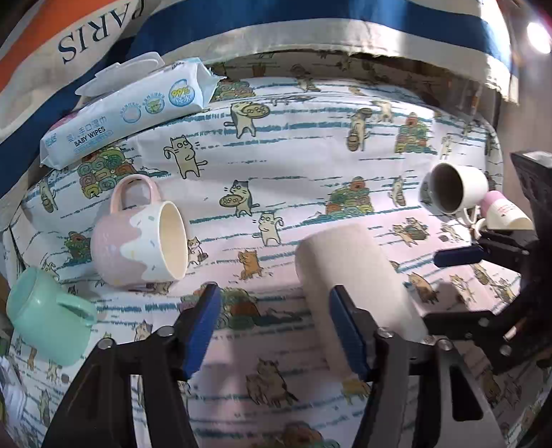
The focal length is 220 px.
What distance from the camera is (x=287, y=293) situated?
7.76 inches

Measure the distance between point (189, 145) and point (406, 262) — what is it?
0.869 feet

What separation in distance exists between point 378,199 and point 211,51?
0.31m

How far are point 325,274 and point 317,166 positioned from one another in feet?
0.48

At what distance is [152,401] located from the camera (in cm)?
3.8

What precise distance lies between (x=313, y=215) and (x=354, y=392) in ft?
0.71

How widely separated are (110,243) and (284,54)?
35.4cm

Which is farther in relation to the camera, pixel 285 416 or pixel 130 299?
pixel 130 299

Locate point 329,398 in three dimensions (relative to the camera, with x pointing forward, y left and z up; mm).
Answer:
(121, -40, -128)

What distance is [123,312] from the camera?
0.18 metres

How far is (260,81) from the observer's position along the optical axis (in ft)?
0.85

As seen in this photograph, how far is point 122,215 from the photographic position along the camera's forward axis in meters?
0.18

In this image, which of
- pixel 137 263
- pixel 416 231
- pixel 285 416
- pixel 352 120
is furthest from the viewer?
pixel 416 231

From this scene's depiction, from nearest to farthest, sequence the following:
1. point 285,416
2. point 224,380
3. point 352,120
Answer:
1. point 285,416
2. point 224,380
3. point 352,120

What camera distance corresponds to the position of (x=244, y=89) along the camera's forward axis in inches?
10.05

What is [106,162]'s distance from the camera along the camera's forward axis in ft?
0.57

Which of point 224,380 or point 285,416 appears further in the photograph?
point 224,380

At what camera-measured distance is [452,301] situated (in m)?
0.17

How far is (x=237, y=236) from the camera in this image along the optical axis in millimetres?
266

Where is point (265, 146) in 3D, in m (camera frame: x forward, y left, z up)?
(0.217, 0.010, 0.080)

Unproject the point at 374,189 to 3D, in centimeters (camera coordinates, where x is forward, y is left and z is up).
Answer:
(29.5, -14.2, 5.1)

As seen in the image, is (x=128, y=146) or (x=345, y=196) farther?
(x=345, y=196)

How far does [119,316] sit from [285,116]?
0.27 metres
